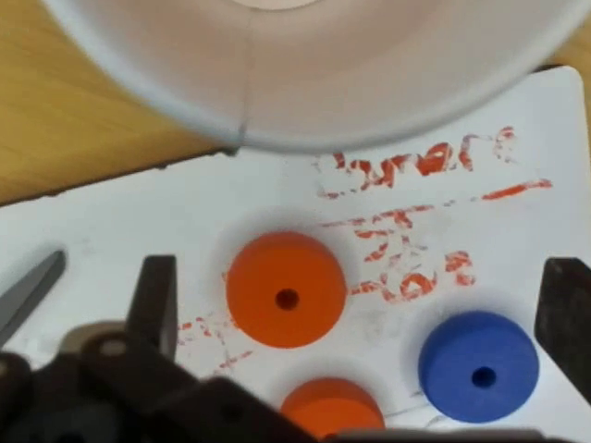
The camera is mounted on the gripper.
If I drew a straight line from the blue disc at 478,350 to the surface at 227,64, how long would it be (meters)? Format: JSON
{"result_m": 0.143}
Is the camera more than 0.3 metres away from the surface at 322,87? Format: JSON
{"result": false}
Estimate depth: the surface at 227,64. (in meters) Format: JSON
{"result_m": 0.123}
